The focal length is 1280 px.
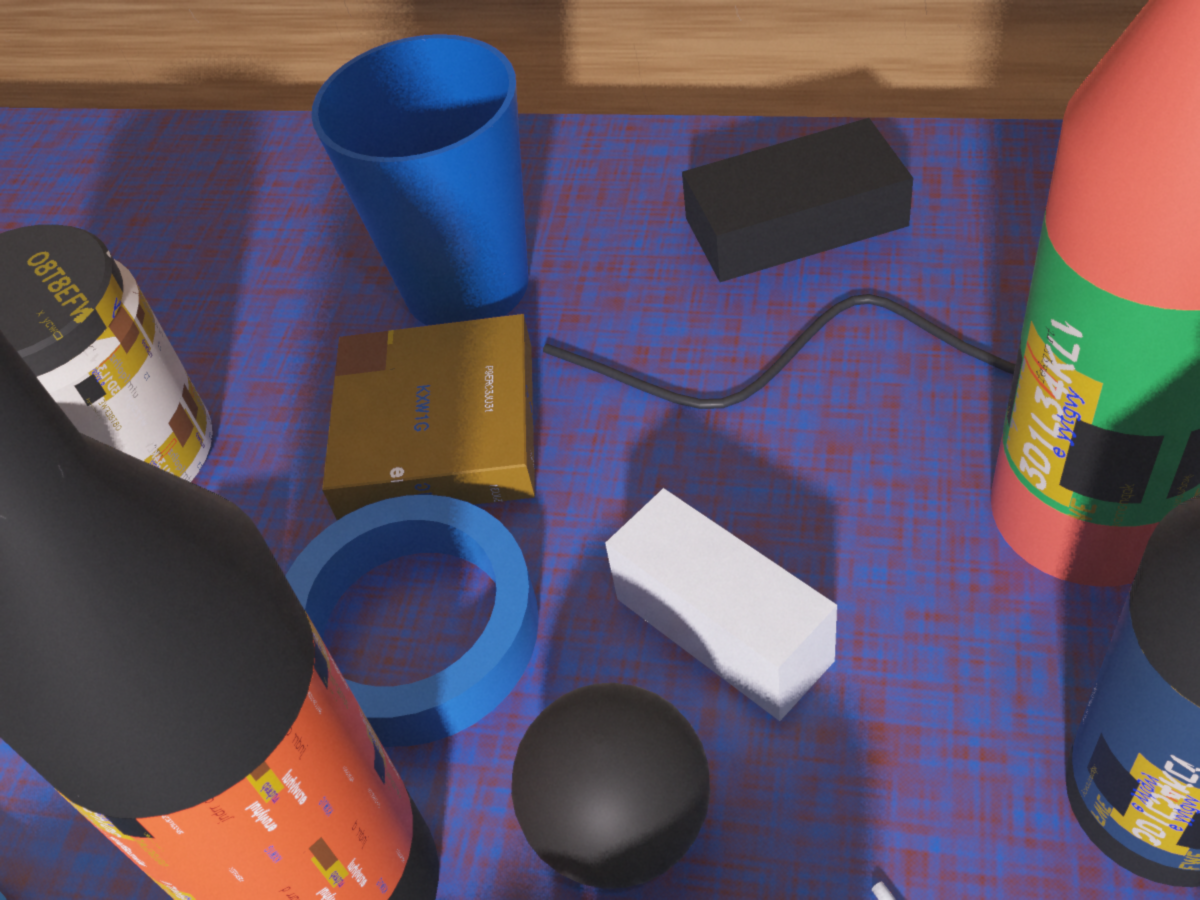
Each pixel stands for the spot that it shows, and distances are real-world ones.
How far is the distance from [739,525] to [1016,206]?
23.3cm

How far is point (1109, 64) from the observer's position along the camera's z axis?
0.360 metres

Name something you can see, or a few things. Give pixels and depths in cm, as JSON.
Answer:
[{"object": "cup", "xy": [442, 195], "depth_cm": 54.3}]

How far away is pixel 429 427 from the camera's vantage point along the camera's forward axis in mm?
551

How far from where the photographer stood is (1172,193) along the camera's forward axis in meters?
0.348

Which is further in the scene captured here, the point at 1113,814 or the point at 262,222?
the point at 262,222

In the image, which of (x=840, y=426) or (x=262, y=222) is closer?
(x=840, y=426)

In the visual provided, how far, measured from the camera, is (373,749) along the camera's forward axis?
1.259 feet

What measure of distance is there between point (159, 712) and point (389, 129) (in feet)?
1.244

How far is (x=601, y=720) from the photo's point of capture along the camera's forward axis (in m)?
0.407

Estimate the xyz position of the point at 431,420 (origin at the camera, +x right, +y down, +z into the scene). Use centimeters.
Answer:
(-7.3, -1.3, 55.4)

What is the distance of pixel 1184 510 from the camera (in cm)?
34.4

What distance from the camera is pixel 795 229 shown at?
23.90 inches

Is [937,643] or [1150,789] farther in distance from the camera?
[937,643]

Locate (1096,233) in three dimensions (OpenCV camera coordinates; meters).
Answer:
(0.145, -0.063, 0.373)

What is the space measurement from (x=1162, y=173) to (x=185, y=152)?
0.564 meters

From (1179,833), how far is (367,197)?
0.392 metres

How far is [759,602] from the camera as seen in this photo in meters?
0.458
